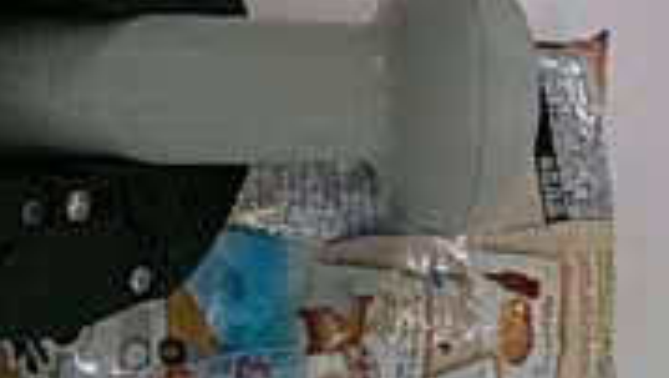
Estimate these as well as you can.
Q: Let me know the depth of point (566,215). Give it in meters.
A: Approximately 0.274 m.
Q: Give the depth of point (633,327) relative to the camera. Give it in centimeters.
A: Approximately 35.2 cm.
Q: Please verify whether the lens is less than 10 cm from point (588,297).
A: No.
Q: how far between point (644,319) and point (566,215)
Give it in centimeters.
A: Approximately 11.2 cm.
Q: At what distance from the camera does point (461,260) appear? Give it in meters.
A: Approximately 0.251 m.
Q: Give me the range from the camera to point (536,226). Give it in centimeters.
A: Approximately 26.7 cm.
